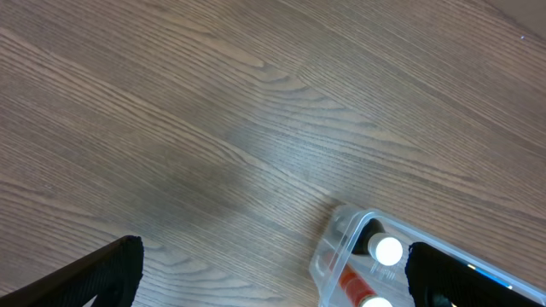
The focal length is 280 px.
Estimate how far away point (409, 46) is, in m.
0.410
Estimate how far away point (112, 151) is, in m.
0.356
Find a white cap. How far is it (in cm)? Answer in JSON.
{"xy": [386, 248], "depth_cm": 28.5}
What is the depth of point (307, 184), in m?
0.391
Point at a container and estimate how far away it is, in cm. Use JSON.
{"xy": [386, 278], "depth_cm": 41.0}
